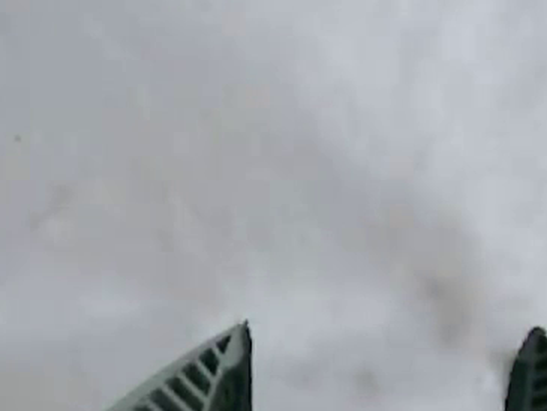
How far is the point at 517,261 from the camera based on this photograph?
0.405 feet

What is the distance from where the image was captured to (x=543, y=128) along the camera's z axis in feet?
0.388

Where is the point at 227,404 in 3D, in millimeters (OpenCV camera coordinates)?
(-7, 31, 103)

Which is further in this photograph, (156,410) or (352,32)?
(352,32)

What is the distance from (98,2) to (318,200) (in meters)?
0.051

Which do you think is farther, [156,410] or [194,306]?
[194,306]

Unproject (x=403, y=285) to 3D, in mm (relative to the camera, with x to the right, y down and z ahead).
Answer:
(24, 15, 126)

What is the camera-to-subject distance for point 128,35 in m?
0.119

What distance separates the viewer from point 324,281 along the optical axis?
0.415 feet

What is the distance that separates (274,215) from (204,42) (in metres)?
0.033

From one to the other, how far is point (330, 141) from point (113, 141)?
0.039m

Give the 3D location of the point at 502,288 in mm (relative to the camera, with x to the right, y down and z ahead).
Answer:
(43, 15, 125)

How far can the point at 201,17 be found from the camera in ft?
0.386

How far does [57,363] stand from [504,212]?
90 mm

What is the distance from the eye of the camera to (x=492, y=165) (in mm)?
120

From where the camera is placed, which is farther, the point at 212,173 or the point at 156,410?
the point at 212,173

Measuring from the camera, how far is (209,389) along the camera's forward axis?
102 millimetres

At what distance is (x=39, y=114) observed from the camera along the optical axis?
12.3 centimetres

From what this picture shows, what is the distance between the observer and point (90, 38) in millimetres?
120
